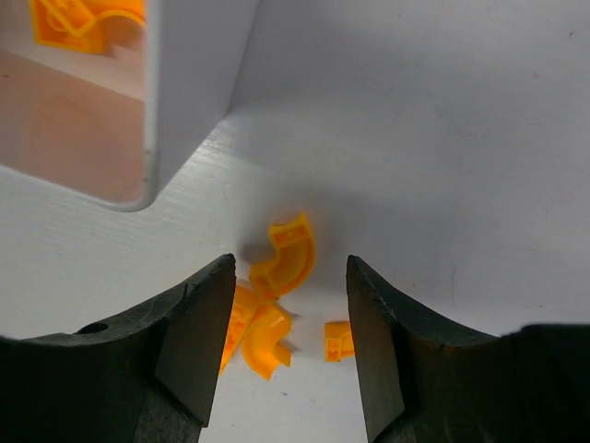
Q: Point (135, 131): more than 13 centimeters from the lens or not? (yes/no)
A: no
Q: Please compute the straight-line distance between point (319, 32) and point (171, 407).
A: I'd say 11.6 centimeters.
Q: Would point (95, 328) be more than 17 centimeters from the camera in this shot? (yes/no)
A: no
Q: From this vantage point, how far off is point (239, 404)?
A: 20.3 centimeters.
